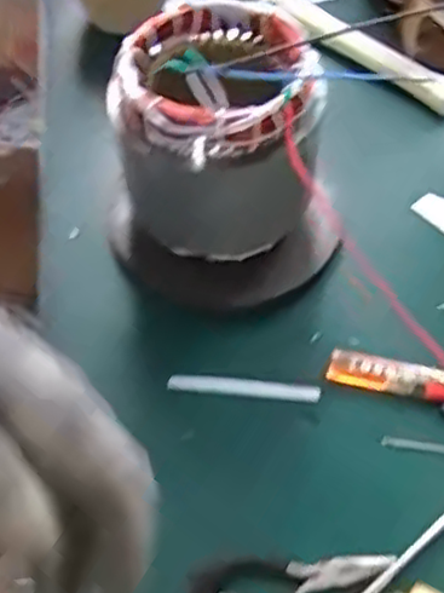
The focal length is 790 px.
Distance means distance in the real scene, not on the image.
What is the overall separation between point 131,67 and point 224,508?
42.1 cm

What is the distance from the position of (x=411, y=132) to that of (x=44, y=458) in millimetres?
559

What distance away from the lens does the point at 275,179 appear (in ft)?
2.13

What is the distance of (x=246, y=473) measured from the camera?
74.6 centimetres

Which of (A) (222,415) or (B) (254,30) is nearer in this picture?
(B) (254,30)

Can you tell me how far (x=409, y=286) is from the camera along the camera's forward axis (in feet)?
2.17

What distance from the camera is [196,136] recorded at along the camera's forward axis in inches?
20.85

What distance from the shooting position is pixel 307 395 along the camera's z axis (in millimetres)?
598

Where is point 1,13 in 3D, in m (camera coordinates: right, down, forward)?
(-0.502, -0.644, 1.726)

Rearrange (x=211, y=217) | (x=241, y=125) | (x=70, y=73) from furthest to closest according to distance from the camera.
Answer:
(x=70, y=73) → (x=211, y=217) → (x=241, y=125)

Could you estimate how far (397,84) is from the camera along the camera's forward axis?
754 mm

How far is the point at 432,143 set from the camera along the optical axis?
2.401 feet

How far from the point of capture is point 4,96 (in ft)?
4.73

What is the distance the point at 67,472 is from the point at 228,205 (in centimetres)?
42.2

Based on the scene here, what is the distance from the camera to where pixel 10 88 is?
1.44 metres

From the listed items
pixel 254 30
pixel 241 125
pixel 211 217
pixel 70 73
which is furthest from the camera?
pixel 70 73

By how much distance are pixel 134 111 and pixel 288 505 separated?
385 mm

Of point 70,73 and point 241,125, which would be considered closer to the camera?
point 241,125

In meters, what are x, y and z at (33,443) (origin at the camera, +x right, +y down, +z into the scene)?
(-0.067, 0.051, 0.282)

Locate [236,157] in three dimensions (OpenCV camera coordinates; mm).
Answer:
(10, -96, 543)

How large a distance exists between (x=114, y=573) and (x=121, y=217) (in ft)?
1.33

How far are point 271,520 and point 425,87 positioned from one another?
42.0 cm

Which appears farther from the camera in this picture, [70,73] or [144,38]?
[70,73]
